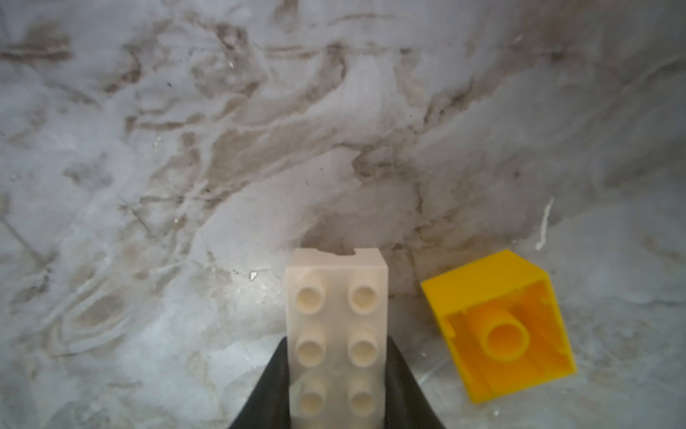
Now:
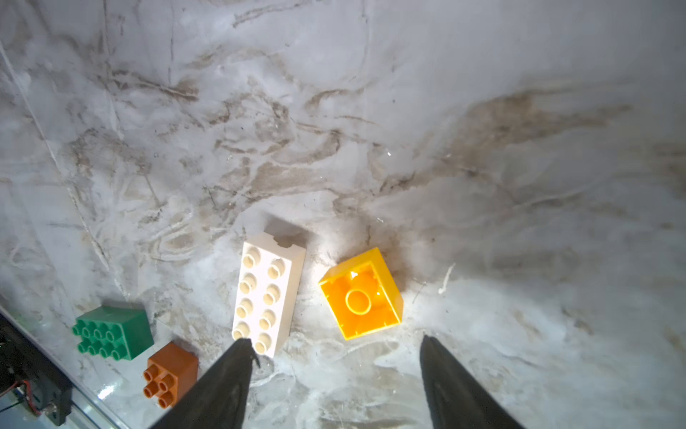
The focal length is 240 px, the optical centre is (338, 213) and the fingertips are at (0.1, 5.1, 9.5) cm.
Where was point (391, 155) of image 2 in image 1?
[431, 61]
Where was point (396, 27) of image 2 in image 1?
out of view
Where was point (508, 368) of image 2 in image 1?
[646, 319]
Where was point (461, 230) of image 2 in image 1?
[555, 146]
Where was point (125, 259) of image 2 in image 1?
[2, 376]
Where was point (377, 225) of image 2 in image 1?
[429, 179]
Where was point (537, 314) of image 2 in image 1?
[673, 233]
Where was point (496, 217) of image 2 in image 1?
[601, 111]
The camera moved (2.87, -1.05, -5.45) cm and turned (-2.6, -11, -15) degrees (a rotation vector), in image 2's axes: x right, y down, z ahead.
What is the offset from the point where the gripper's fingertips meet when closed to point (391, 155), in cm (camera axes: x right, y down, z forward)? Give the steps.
Match in image 1: (431, 61)
Lens distortion: small
Without the rotation = (431, 61) rotated by (2.6, 11, 15) degrees = (538, 66)
Parallax in x = 538 - 391 = 147 px
Pixels from centre = 538 - 338 = 200 px
Depth = (focal length * move right - pixels from centre * move ahead) / parallax = (240 * 2.87 - 200 * (-5.45)) / 147 = (688.8 - (-1090)) / 147 = 1778.8 / 147 = 12.1 cm
Right of the camera ~ 2.7 cm
Down from the camera ~ -2.7 cm
Offset = (right, down, depth) - fingertips = (2.7, -2.7, 12.1) - (0.1, 5.1, 9.5) = (2.6, -7.8, 2.6) cm
Would closing now pinch that exact spot? no
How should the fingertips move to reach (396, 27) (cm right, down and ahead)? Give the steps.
Match in image 1: out of view, so can't triangulate
Depth by eye ~ 11.2 cm
Right of the camera ~ 2.7 cm
Down from the camera ~ -8.1 cm
Offset = (right, down, depth) - fingertips = (2.7, -8.1, 11.2) - (0.1, 5.1, 9.5) = (2.6, -13.2, 1.7) cm
Would closing now pinch that exact spot? no
